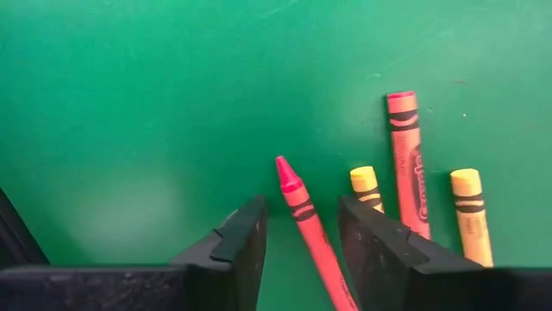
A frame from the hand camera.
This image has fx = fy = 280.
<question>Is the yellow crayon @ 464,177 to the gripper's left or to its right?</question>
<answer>Easy: right.</answer>
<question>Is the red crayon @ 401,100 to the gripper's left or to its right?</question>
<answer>Easy: right.</answer>
